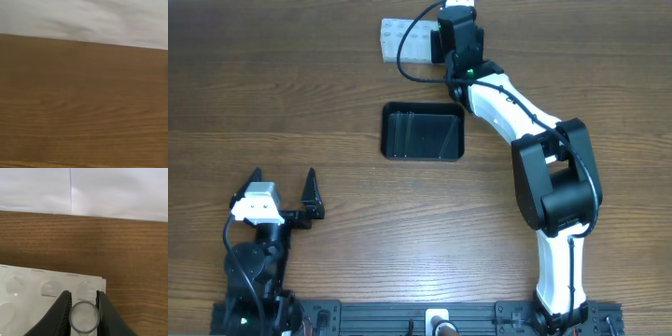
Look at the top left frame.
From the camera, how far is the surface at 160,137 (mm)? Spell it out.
three hundred forty-nine millimetres

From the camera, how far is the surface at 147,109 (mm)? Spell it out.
four hundred three millimetres

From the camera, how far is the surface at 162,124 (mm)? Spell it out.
three hundred seventy-four millimetres

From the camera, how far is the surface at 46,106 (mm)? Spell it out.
four hundred three millimetres

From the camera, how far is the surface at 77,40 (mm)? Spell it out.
six hundred thirty-two millimetres

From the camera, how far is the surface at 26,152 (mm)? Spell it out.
three hundred twenty-three millimetres

